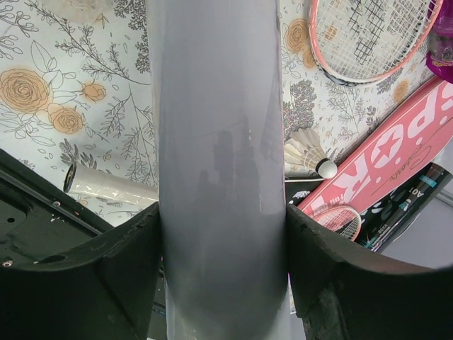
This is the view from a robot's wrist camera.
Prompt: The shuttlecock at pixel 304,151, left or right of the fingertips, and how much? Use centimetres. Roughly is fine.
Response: Roughly 12 cm to the right.

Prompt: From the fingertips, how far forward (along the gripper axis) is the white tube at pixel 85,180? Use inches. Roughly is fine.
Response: Estimated 3 in.

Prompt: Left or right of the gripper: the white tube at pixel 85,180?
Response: Looks like left.

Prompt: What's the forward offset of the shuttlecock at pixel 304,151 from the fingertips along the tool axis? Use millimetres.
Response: 212 mm in the pointing direction.

